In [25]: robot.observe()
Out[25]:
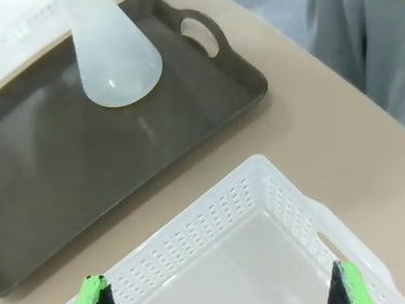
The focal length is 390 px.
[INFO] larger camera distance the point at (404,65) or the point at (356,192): point at (404,65)
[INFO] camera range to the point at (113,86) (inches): 17.6
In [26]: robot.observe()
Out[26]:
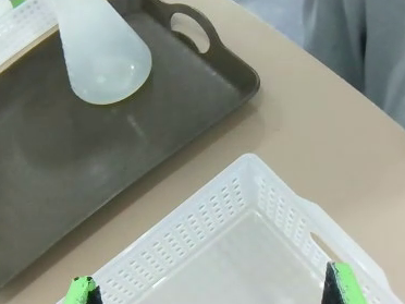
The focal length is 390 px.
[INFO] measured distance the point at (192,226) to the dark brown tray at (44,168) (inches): 8.4
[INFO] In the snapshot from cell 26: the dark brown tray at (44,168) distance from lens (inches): 17.4
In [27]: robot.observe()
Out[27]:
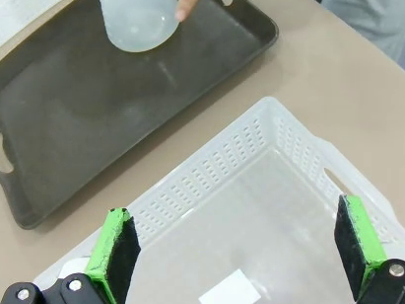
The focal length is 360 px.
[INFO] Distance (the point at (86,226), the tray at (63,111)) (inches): 6.4
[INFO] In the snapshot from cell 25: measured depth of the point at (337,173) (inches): 14.9
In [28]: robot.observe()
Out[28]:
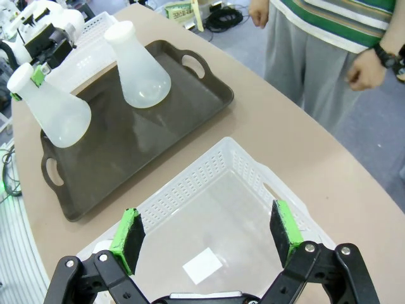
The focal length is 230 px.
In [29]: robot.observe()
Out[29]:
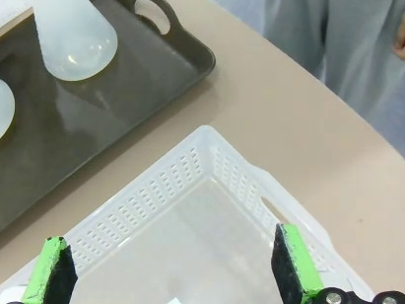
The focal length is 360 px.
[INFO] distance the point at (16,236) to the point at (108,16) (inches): 13.4
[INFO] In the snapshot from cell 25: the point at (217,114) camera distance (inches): 17.3
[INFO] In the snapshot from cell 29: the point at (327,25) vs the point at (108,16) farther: point at (327,25)
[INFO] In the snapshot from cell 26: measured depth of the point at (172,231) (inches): 12.5
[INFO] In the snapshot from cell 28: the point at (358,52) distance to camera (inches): 16.2
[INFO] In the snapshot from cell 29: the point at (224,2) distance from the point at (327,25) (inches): 44.4
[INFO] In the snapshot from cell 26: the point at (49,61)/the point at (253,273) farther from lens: point at (49,61)
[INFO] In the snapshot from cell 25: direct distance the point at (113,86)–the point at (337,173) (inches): 10.7
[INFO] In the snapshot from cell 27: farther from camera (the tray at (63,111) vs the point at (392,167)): tray at (63,111)
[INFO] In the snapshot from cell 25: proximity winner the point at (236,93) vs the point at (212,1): point at (236,93)
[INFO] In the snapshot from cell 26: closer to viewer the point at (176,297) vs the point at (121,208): point at (176,297)
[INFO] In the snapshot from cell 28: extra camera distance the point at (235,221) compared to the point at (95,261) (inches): 10.2
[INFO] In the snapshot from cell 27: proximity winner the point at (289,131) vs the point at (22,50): point at (289,131)
